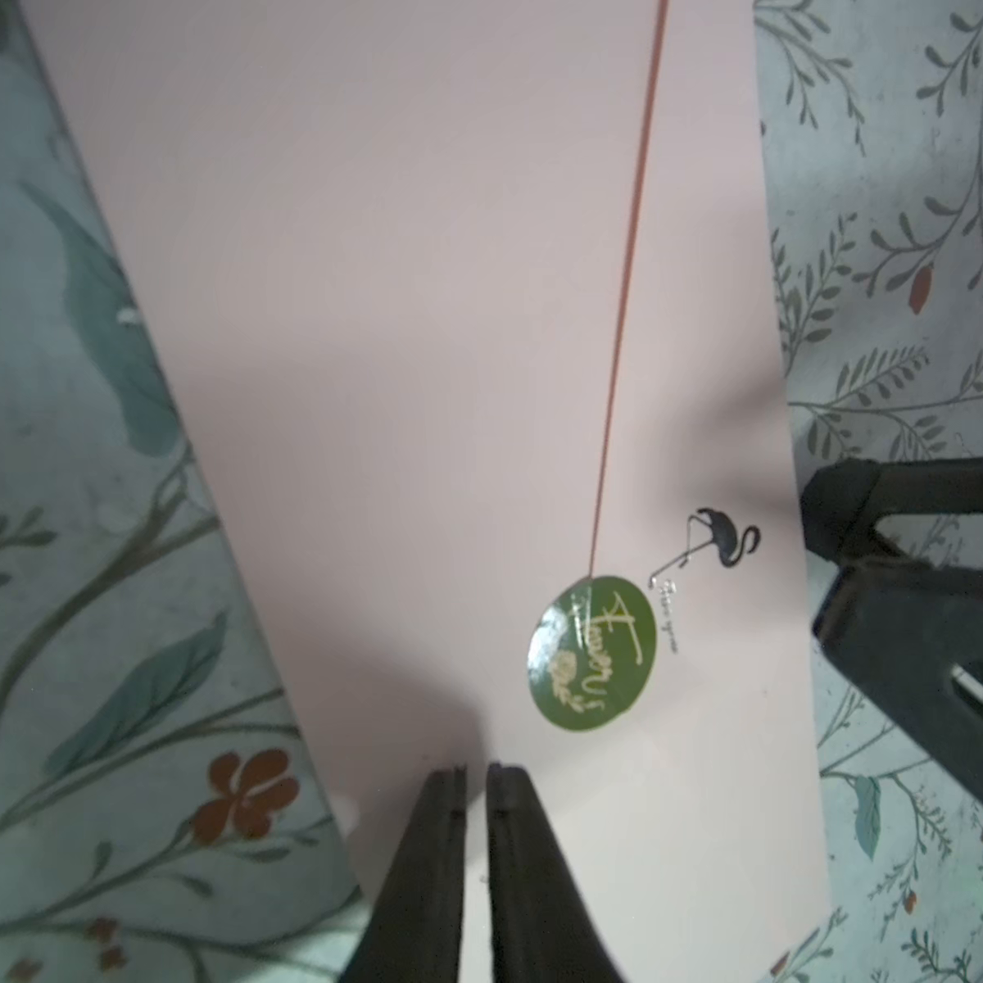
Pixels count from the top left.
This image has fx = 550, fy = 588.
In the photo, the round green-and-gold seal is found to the right of the gripper.
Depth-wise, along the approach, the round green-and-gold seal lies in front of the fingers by 14 millimeters.
